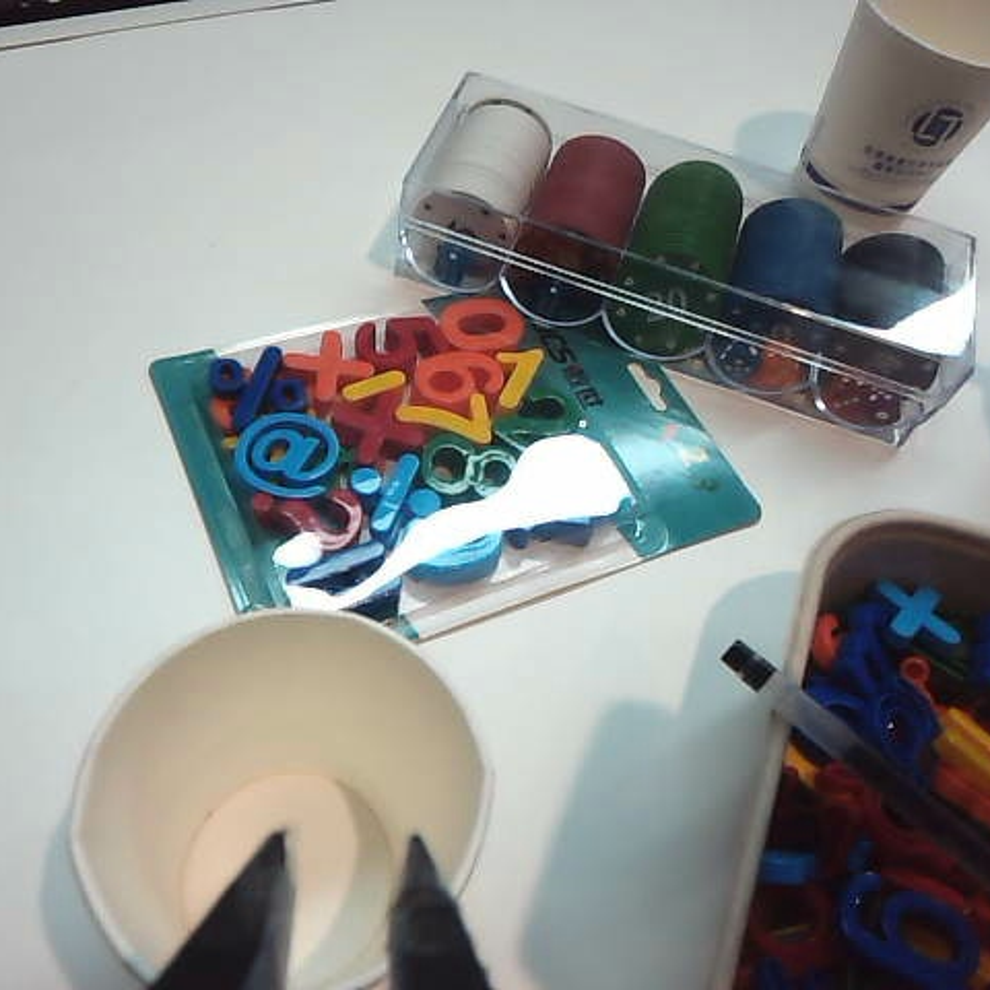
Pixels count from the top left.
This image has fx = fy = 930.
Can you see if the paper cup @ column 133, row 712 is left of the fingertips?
Yes.
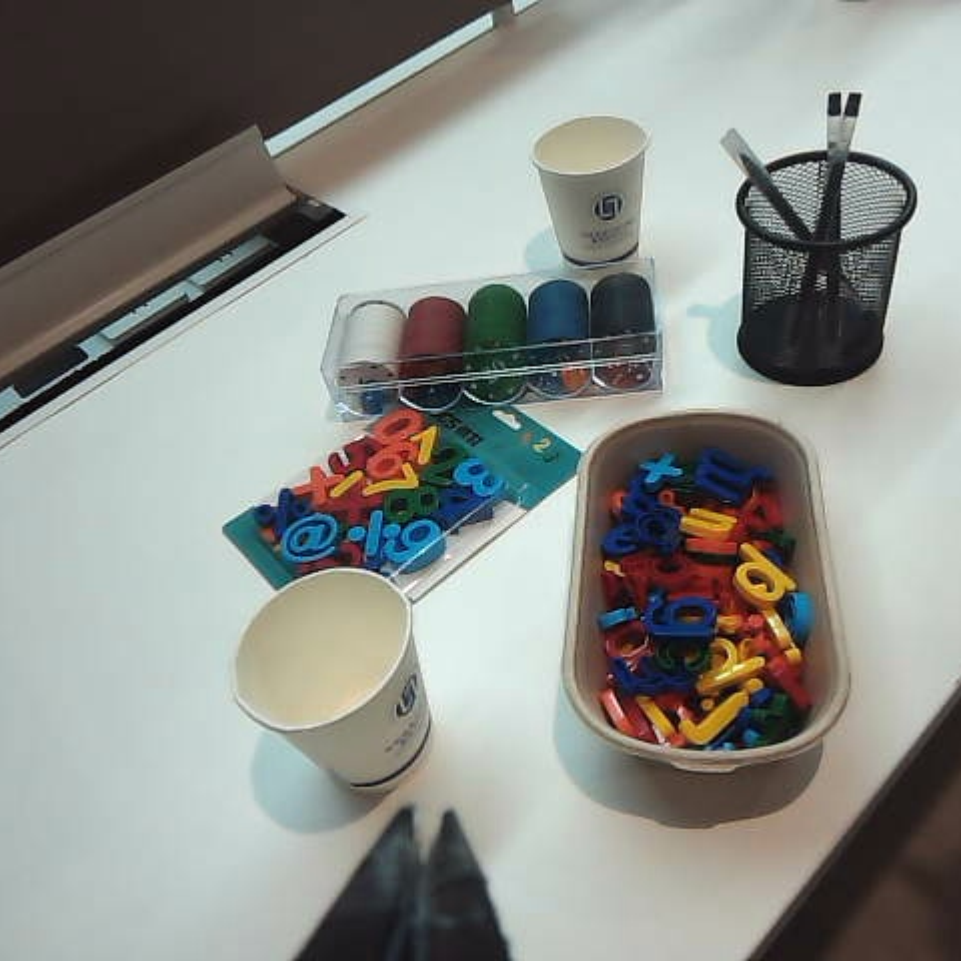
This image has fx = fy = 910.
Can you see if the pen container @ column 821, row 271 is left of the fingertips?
No.
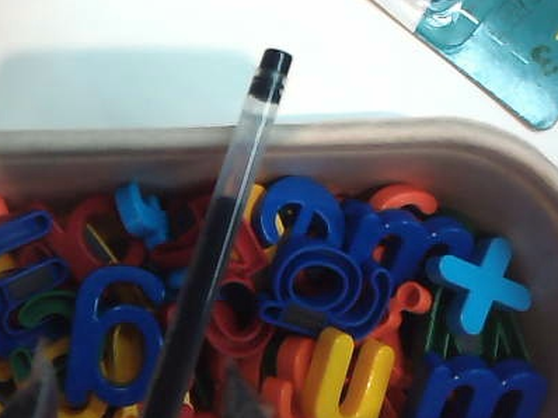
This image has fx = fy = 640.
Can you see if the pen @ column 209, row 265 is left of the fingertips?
No.
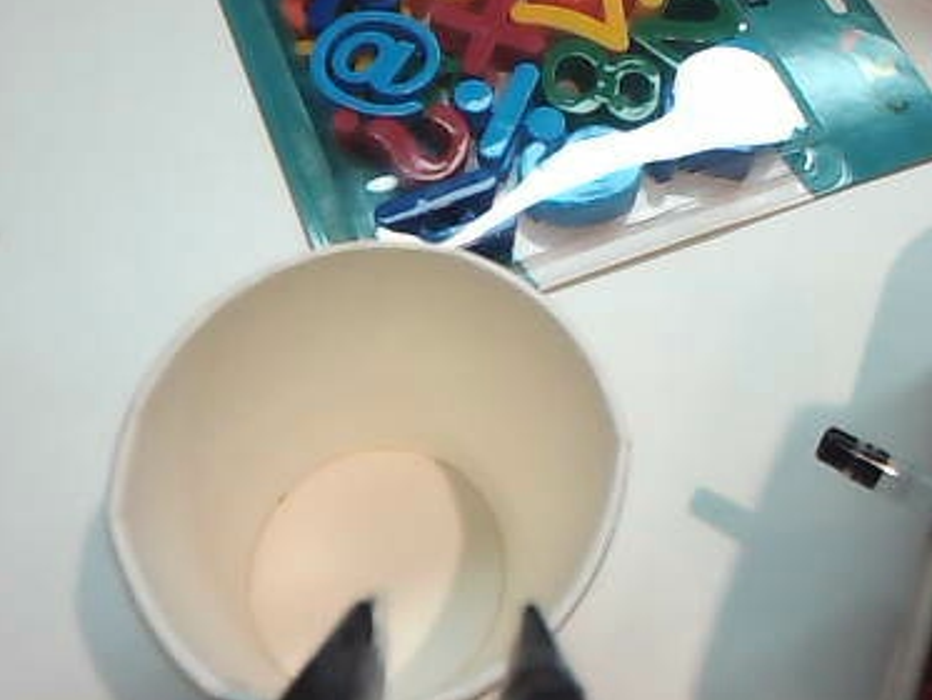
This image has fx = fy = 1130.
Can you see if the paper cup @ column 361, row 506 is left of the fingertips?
Yes.
